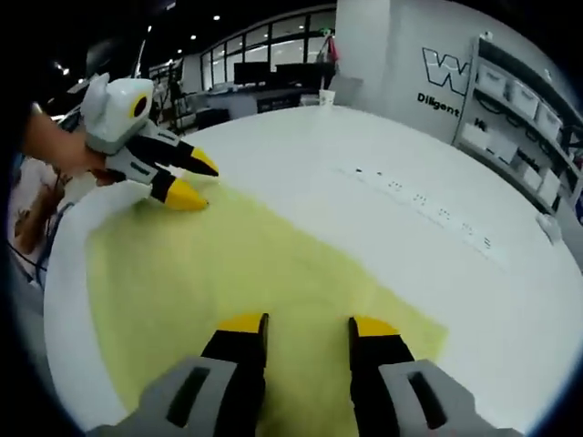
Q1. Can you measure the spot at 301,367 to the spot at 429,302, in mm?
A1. 115 millimeters

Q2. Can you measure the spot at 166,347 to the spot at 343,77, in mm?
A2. 2391 millimeters

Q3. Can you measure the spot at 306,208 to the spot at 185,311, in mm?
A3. 156 millimeters

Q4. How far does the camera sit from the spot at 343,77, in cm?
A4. 162.4 centimeters

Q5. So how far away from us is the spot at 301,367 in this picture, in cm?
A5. 9.6 centimeters

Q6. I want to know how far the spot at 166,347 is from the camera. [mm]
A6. 93 millimeters

